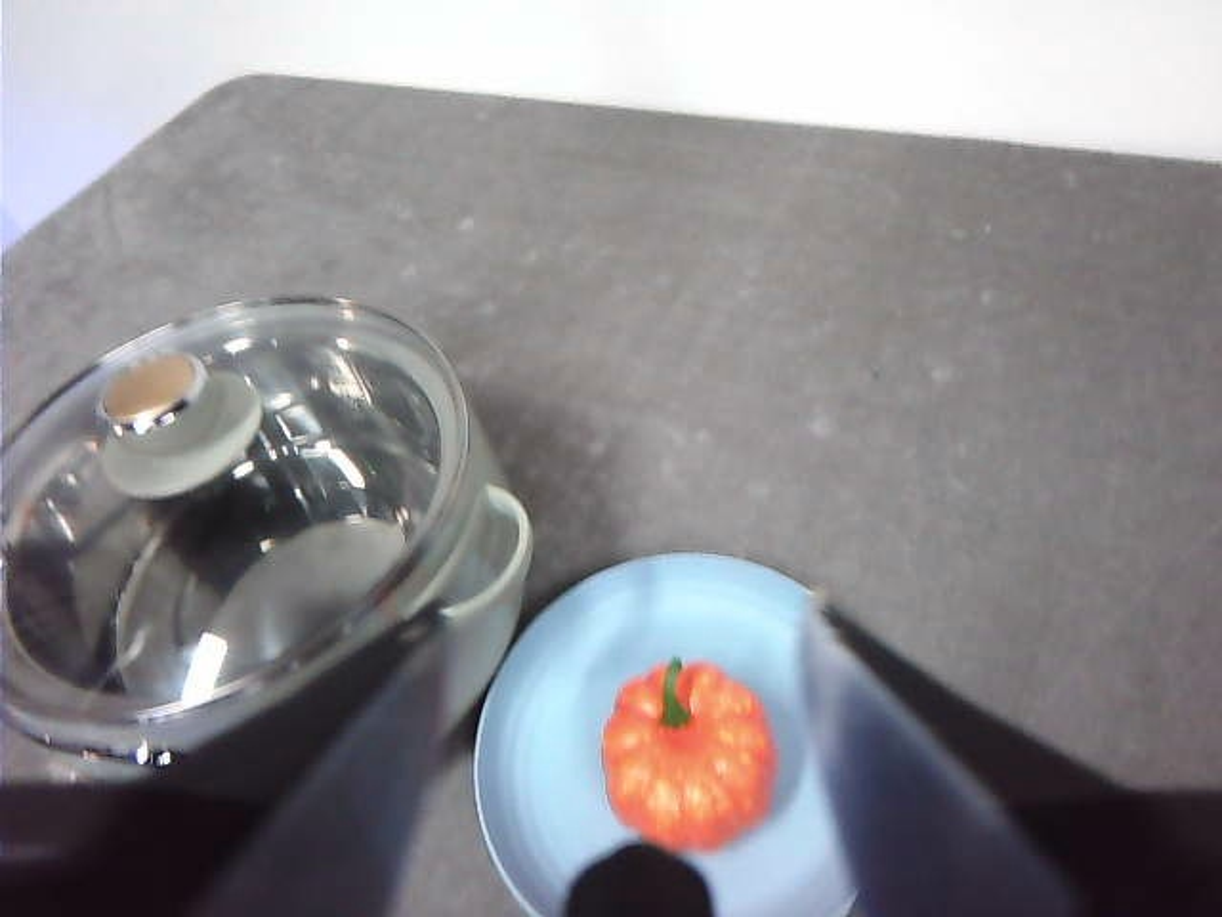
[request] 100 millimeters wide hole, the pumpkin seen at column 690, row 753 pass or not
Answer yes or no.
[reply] Yes
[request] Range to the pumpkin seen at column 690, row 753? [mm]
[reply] About 366 millimeters.
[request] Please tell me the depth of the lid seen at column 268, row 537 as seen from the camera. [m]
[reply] About 0.518 meters from the camera.
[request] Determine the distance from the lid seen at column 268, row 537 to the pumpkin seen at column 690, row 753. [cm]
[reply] They're about 29.6 centimeters apart.
